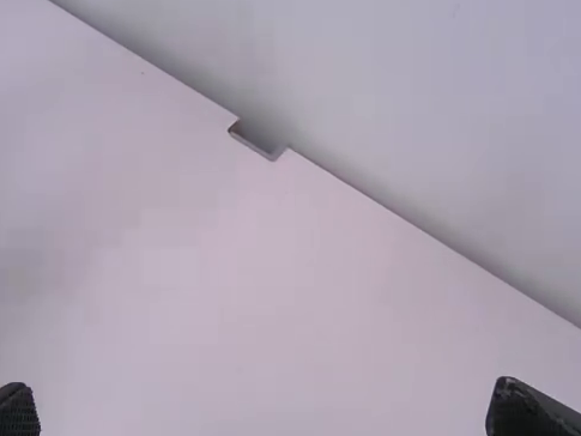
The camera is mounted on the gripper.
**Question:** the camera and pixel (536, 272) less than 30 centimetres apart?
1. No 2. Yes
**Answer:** 1. No

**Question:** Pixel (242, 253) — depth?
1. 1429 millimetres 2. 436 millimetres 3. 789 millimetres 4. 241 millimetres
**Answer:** 2. 436 millimetres

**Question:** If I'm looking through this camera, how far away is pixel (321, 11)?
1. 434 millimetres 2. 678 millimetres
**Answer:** 1. 434 millimetres

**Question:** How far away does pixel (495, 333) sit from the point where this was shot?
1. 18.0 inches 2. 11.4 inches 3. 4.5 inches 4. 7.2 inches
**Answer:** 1. 18.0 inches

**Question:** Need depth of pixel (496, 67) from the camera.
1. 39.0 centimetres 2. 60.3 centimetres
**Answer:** 1. 39.0 centimetres

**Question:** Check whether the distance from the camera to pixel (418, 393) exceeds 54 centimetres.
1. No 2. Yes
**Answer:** 1. No

